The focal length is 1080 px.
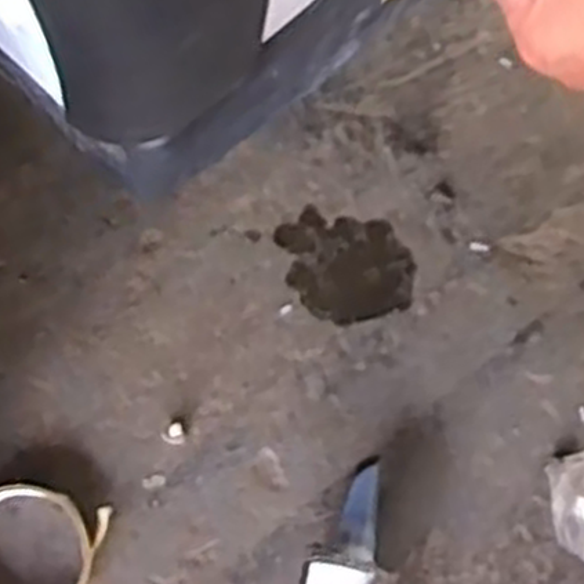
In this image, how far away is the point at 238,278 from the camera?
669 mm

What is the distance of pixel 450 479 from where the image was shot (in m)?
0.64

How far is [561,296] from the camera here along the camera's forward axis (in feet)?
2.25

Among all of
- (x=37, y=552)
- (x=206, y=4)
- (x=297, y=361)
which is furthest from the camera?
(x=297, y=361)

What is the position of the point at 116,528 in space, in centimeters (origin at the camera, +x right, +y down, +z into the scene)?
(-10.0, 13.5, 60.5)

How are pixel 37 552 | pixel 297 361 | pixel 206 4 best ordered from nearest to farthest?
pixel 206 4 < pixel 37 552 < pixel 297 361

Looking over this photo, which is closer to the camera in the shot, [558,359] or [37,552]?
[37,552]

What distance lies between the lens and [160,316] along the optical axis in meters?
0.65

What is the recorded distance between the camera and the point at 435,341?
0.67 metres

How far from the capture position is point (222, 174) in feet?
2.28

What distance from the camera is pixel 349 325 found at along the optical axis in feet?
2.19

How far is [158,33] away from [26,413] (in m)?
0.42

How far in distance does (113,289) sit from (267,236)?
10.2 cm

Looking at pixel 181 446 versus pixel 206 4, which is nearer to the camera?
pixel 206 4

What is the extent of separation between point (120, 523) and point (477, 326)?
0.811 feet

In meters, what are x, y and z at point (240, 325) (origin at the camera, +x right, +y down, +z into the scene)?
(-0.031, 0.020, 0.657)

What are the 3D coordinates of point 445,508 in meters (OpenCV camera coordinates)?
(0.089, 0.127, 0.633)

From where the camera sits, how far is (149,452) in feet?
2.05

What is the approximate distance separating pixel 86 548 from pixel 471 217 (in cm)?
31.8

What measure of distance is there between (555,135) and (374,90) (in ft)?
0.40

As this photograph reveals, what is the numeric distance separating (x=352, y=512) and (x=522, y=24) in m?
0.31

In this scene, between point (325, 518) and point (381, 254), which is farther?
point (381, 254)

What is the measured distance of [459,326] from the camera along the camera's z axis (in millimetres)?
672
